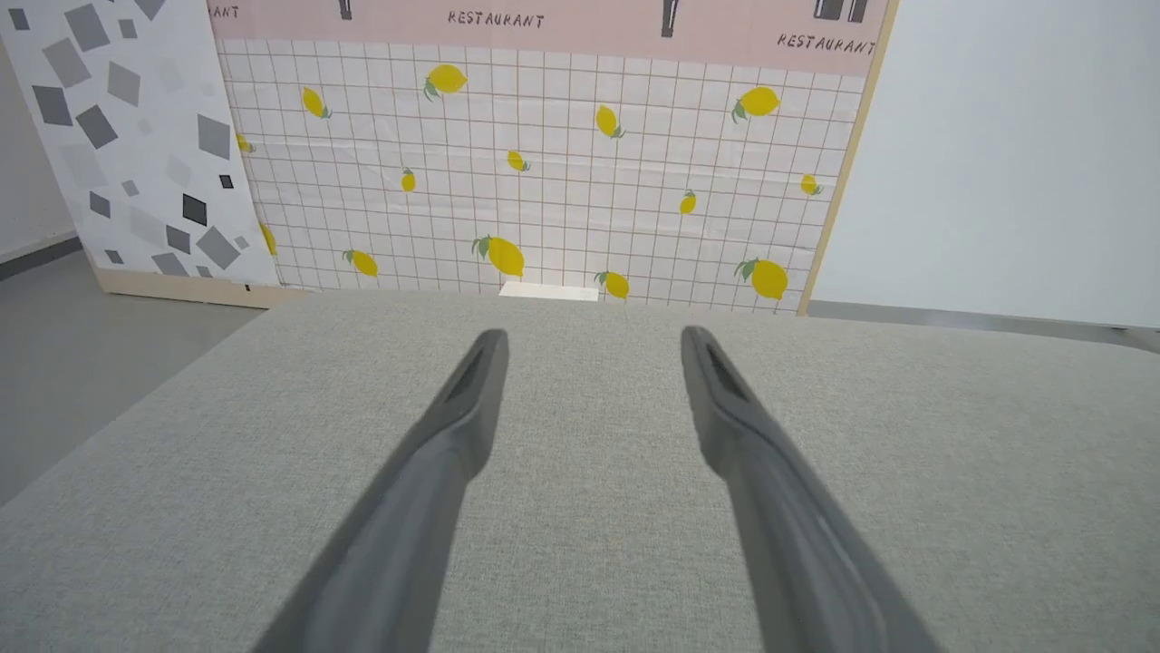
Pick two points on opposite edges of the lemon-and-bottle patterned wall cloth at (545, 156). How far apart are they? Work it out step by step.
Actual size ≈ 124.3 cm
Endpoints: (245, 156), (844, 156)
Size in the image = 844 - 245 = 599 px
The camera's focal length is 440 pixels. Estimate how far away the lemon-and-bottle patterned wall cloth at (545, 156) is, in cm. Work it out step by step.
Depth = focal length · actual size / size in the image = 440 · 124.3 / 599 = 91.3 cm
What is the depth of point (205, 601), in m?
0.20
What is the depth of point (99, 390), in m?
0.85
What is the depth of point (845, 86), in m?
0.80
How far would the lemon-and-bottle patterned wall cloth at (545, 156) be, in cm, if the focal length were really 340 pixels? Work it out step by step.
Depth = focal length · actual size / size in the image = 340 · 124.3 / 599 = 70.6 cm
